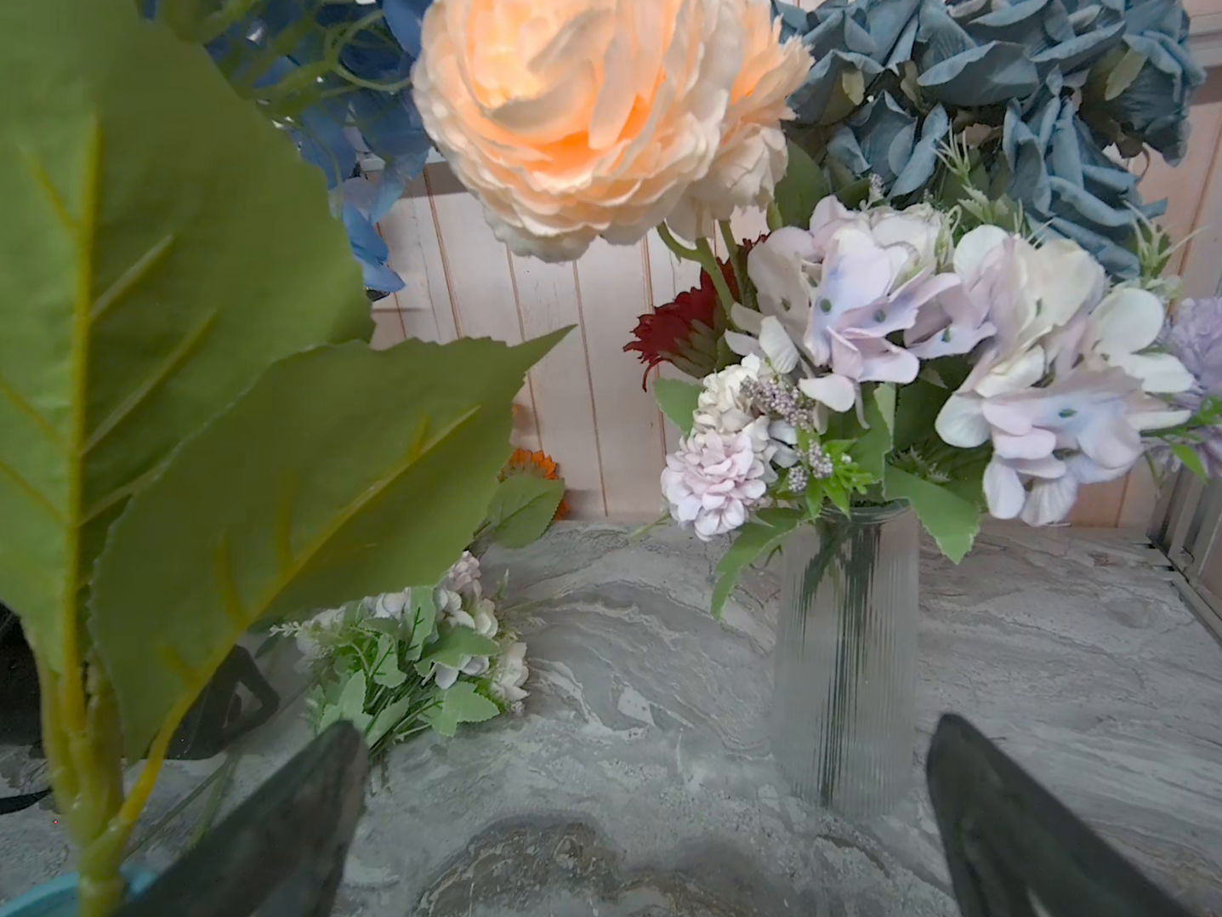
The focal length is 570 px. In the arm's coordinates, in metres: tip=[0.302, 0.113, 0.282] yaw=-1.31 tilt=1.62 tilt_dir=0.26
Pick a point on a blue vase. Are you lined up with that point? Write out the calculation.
Blue vase: pixel (42, 903)
Going straight down, the gripper lands: below the picture
Error right in the picture ≈ -0.153 m
Error up in the picture ≈ 0.018 m
Picture right, in the arm's axes = (cos(yaw), sin(yaw)) = (cos(-1.31), sin(-1.31)) = (0.258, -0.966)
Picture up, in the arm's axes = (-sin(yaw), cos(yaw)) = (0.966, 0.258)
Move = error right * picture right + error up * picture up = -0.153 * (0.258, -0.966) + 0.018 * (0.966, 0.258) = (-0.022, 0.152) m
Goal = tip + move = (0.302, 0.113) + (-0.022, 0.152) = (0.280, 0.265) m
Distance to move = sqrt((-0.022)^2 + 0.152^2) = 0.154 m
Lined up (within 0.02 m)? 0.154 >= 0.02, so no
